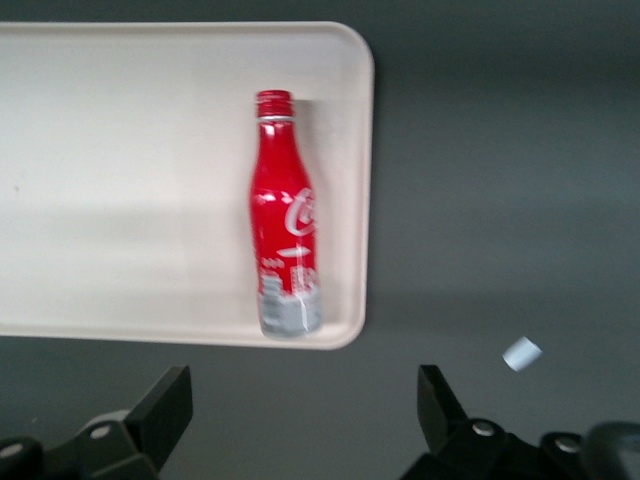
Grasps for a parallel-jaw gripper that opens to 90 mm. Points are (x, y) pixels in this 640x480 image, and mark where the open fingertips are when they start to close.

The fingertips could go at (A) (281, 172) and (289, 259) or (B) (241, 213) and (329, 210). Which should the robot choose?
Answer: B

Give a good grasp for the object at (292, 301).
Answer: [[242, 219], [329, 214]]

